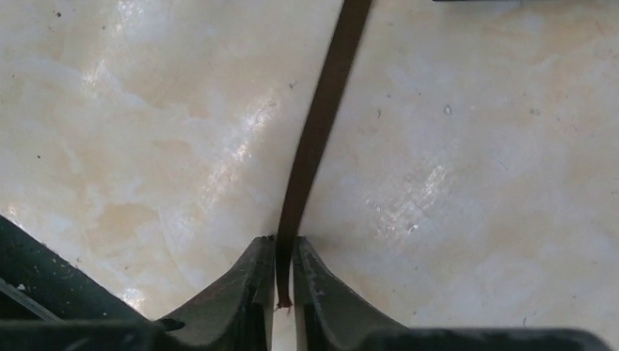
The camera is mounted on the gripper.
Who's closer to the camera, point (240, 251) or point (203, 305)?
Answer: point (203, 305)
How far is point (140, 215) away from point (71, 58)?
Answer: 6.0 centimetres
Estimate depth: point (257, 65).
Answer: 13.7 centimetres
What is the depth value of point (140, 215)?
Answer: 15.0 centimetres
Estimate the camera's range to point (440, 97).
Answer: 13.8 centimetres
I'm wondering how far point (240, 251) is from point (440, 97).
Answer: 9.0 centimetres
